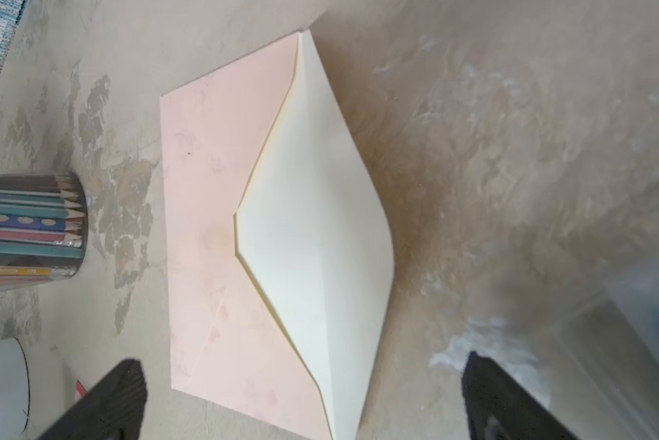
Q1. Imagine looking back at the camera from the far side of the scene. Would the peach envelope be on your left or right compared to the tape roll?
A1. left

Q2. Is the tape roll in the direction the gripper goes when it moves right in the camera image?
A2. no

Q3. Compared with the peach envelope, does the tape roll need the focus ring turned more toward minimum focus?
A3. no

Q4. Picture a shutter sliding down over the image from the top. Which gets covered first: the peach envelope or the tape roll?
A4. the peach envelope

